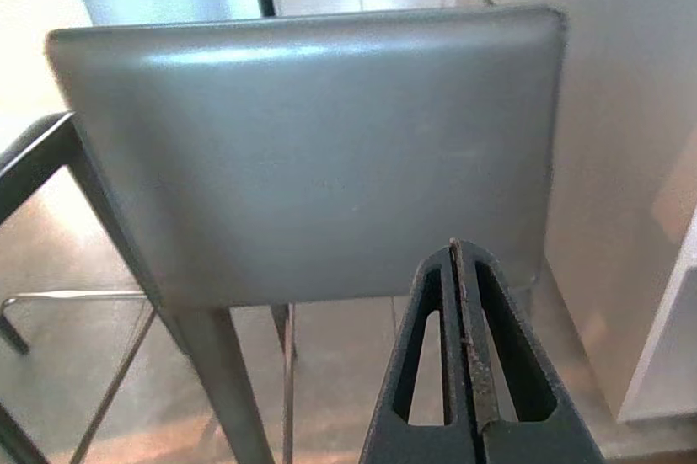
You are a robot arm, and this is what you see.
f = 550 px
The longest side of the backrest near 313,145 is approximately 0.358 metres.
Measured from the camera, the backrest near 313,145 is 0.420 metres away.
